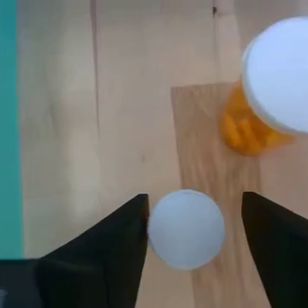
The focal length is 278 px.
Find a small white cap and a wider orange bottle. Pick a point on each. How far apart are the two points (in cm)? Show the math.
Small white cap: at (186, 230), depth ≈ 8.8 cm
Wider orange bottle: at (305, 76), depth ≈ 9.8 cm
Offset in the image plane ≈ 6.8 cm
Depth offset = 9.8 - 8.8 = 1.0 cm
Straight-line distance = sqrt(offset in the image plane^2 + depth offset^2) = sqrt(6.8^2 + 1.0^2) = 6.9 cm
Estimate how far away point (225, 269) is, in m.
0.151
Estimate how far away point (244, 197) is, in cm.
10.4
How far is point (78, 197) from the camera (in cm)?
15.4
